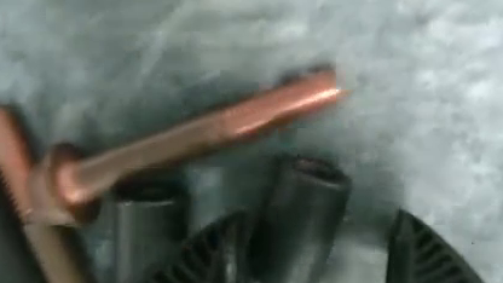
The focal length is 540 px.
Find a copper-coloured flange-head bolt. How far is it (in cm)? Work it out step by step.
Location: (67, 183)
Opposite edges: (30, 195), (287, 123)
Size in pixels = √((287 - 30)² + (195 - 123)²) = 267 px
Physical size ≈ 6.2 cm
Distance from the camera = focal length · physical size / size in pixels = 540 · 6.2 / 267 = 12.5 cm
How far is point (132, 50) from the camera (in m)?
0.127
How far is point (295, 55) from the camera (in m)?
0.121
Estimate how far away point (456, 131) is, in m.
0.118
